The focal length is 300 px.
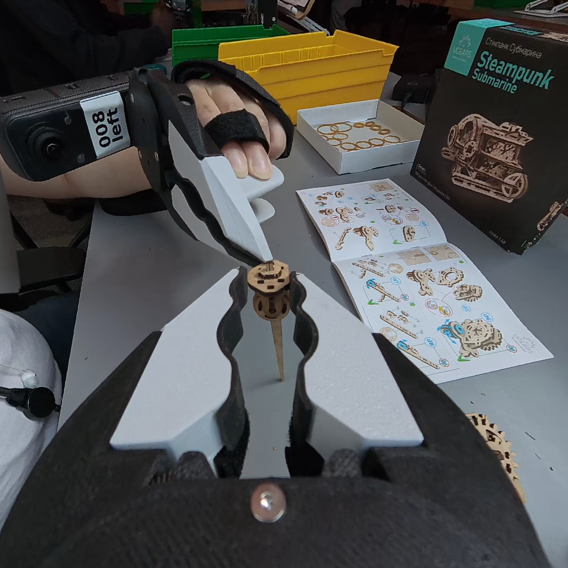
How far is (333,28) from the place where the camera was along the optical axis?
359.6 centimetres

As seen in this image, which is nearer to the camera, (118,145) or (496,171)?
(118,145)

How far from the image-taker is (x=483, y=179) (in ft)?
1.155

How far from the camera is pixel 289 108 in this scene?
0.563 m

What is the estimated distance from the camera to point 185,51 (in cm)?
67.9

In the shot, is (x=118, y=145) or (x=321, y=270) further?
(x=321, y=270)

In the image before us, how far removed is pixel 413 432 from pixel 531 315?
299 mm

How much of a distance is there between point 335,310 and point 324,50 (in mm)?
813

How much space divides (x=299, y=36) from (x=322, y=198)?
49.3 cm

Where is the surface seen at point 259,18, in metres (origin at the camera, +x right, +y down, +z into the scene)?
(-0.088, -0.925, 1.079)

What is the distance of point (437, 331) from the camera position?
271 millimetres

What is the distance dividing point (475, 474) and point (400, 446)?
14mm

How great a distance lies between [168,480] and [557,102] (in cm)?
38.8

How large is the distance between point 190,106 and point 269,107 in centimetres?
7.5

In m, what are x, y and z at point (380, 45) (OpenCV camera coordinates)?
(0.185, -0.459, 0.603)

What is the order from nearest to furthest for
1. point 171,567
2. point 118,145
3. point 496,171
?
1. point 171,567
2. point 118,145
3. point 496,171

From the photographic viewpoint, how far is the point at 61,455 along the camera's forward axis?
58mm

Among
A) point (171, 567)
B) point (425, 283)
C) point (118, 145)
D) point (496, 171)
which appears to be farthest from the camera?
point (496, 171)

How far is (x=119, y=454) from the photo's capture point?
0.059 metres

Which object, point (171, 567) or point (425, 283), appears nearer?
point (171, 567)

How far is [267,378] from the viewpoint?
0.785ft

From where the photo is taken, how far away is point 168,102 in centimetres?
17.1

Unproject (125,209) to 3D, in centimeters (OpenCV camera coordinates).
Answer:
(-21.1, -9.7, 38.9)
